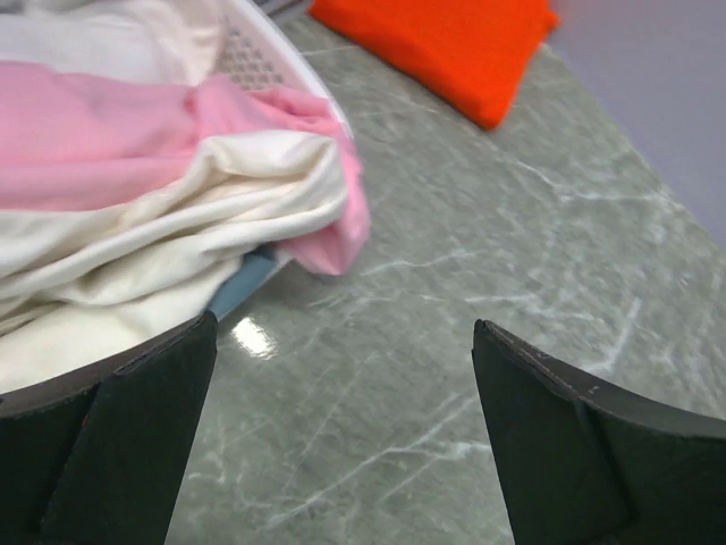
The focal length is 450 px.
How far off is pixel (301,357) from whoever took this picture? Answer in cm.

34.9

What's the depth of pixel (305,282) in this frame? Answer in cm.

36.4

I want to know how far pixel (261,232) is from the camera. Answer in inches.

8.5

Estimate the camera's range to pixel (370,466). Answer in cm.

34.6

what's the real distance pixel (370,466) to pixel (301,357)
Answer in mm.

101

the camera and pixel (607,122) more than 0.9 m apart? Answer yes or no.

No

